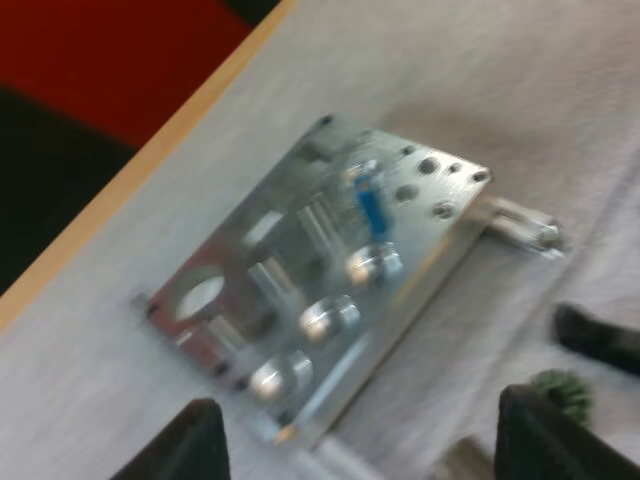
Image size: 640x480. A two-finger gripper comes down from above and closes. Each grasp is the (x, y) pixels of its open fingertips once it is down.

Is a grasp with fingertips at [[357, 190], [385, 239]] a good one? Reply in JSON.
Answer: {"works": true}

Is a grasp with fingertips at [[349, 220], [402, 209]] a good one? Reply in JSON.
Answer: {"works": true}

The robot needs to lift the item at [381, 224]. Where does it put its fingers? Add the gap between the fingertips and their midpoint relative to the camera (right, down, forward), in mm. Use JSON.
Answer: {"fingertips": [[352, 222], [398, 203]], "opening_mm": 36, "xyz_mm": [31, -28, 441]}

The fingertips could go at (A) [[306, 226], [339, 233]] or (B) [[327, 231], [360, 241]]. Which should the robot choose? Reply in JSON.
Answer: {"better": "A", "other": "finger_hits_object"}

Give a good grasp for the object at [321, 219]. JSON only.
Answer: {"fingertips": [[313, 252], [335, 200]]}

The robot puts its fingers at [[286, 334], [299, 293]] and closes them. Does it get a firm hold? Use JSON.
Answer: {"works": false, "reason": "misses"}

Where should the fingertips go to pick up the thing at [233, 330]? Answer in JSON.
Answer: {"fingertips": [[199, 371], [250, 293]]}

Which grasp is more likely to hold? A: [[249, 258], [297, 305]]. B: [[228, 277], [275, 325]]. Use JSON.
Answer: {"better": "A", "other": "slips"}

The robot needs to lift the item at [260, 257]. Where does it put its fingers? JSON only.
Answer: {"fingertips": [[255, 279], [301, 270]]}

